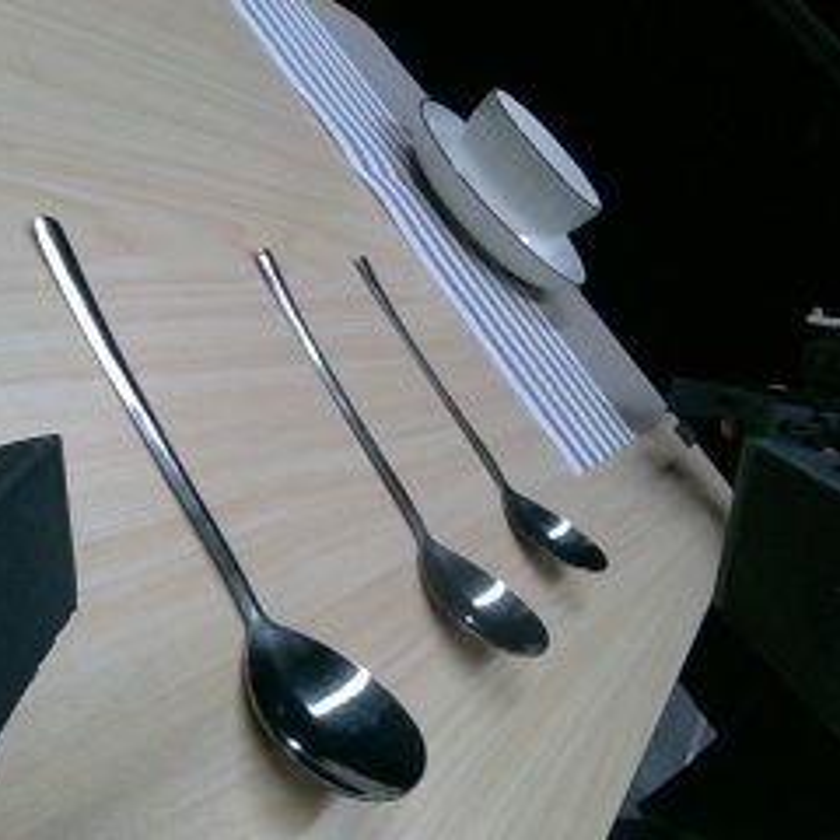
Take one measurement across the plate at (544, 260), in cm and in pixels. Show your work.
True size ≈ 14.8 cm
Opposite edges: (416, 126), (560, 284)
Apparent size = √((560 - 416)² + (284 - 126)²) = 214 px
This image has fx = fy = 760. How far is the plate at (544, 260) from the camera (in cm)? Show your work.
Depth = focal length · true size / apparent size = 760 · 14.8 / 214 = 52.6 cm
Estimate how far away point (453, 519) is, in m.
0.29
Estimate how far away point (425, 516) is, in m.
0.28
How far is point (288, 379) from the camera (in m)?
0.27
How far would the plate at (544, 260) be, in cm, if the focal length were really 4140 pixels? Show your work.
Depth = focal length · true size / apparent size = 4140 · 14.8 / 214 = 286.3 cm
